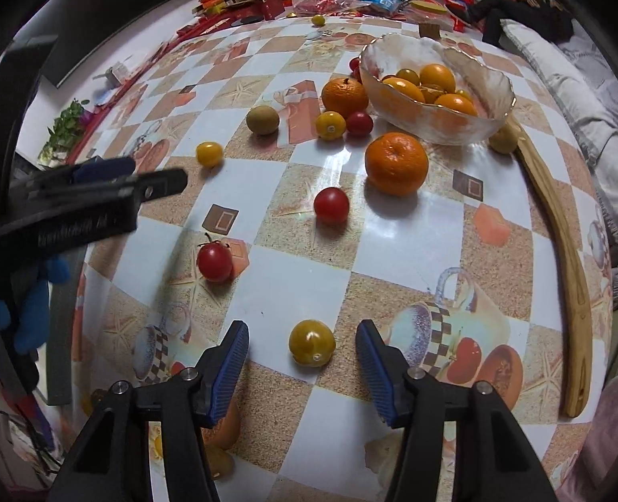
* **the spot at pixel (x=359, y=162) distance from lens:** 6.3 in
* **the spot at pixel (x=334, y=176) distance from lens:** 6.2 in
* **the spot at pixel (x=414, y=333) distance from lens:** 4.6 in
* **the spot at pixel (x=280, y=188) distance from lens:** 6.4 in
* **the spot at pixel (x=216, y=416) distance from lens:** 2.3 in
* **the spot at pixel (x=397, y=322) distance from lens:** 4.8 in
